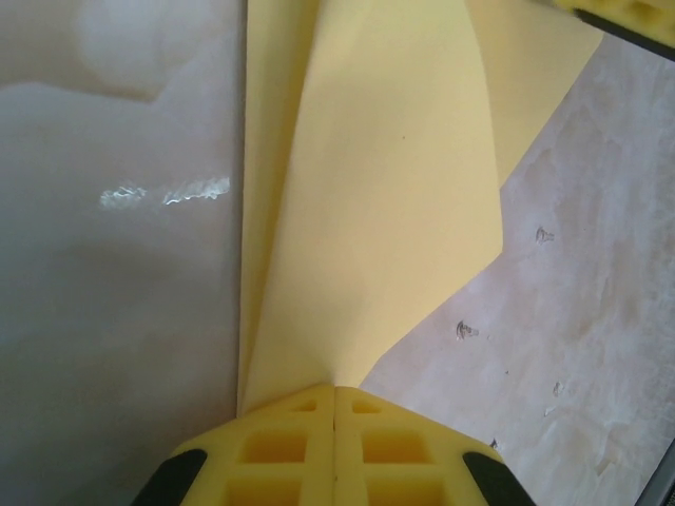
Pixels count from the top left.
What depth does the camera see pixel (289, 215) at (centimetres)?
8.1
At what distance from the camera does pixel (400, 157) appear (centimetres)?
9.8
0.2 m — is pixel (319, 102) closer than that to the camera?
Yep.
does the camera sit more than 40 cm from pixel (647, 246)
Nope.
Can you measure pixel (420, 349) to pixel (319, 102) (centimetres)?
7.0
